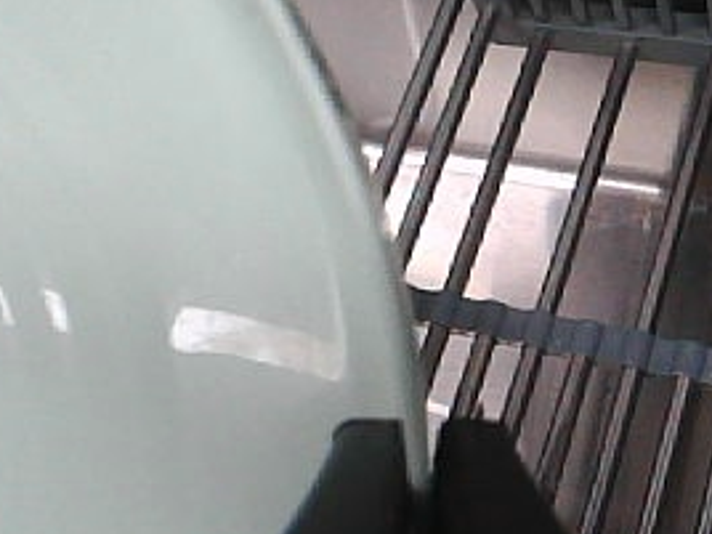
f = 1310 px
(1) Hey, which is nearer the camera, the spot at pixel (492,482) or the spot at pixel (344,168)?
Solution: It's the spot at pixel (492,482).
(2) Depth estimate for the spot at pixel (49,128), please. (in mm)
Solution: Approximately 153 millimeters.
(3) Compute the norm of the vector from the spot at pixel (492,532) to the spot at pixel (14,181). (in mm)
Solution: Just about 83 millimeters.
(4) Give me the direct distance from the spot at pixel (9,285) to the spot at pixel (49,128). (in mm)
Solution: It comes to 19 millimeters.
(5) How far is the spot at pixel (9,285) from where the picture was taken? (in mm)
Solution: Maybe 158 millimeters.
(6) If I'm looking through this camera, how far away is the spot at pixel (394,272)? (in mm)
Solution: The depth is 132 millimeters.
